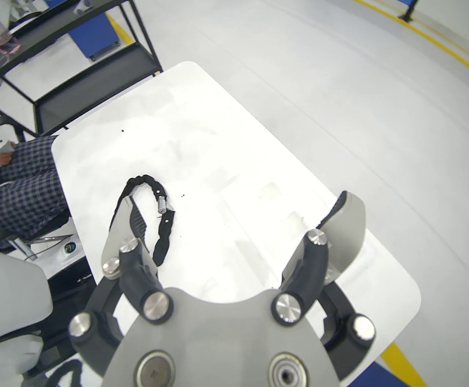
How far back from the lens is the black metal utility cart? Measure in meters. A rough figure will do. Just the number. 1.02
